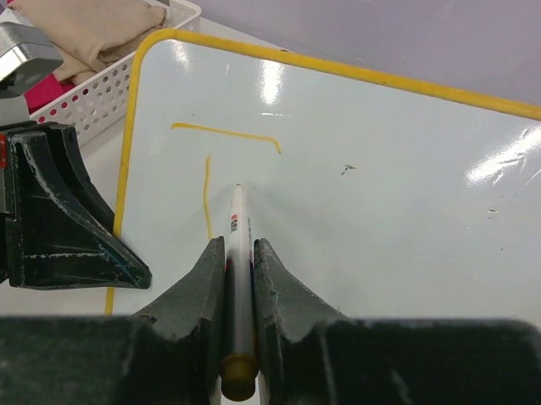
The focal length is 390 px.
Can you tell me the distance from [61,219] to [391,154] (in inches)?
7.79

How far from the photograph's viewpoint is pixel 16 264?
23.4cm

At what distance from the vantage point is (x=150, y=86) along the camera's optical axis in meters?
0.23

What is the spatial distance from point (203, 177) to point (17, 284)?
0.14 m

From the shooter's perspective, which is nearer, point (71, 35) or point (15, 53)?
point (15, 53)

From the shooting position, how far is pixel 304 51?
62.5cm

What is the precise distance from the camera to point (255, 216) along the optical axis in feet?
0.74

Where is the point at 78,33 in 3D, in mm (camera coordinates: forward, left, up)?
(442, 227, 199)

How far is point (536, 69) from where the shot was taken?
47.7 cm

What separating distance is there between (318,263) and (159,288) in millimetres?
113

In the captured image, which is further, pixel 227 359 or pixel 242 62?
pixel 242 62

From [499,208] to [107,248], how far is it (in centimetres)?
22.3

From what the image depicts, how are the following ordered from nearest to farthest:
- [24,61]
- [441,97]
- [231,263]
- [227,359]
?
[227,359]
[231,263]
[441,97]
[24,61]

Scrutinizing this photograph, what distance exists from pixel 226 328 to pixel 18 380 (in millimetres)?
69

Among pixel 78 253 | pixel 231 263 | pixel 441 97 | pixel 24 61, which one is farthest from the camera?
pixel 78 253

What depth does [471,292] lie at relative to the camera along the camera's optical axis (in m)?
0.20

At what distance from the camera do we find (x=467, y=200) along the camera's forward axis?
0.19 m

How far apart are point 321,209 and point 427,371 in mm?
181

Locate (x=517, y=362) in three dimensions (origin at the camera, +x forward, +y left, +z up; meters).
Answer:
(0.033, -0.020, -0.013)

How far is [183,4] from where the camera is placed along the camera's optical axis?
537 mm

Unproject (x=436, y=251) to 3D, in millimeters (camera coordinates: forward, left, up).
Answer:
(200, -82, -24)

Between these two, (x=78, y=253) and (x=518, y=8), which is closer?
(x=78, y=253)

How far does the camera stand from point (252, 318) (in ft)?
0.34
